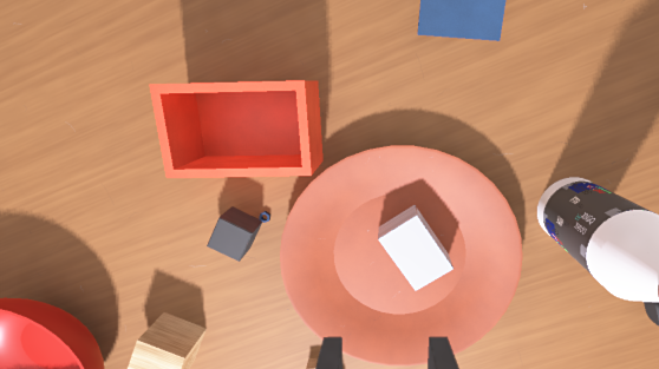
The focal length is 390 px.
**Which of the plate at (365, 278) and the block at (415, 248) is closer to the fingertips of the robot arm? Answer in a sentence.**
The hand is nearer to either the plate at (365, 278) or the block at (415, 248), and that one is the block.

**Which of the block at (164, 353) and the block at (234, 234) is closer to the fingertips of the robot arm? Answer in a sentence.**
The hand is nearer to either the block at (164, 353) or the block at (234, 234), and that one is the block at (234, 234).

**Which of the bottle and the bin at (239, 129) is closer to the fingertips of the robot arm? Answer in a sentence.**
The hand is nearer to either the bottle or the bin, and that one is the bottle.

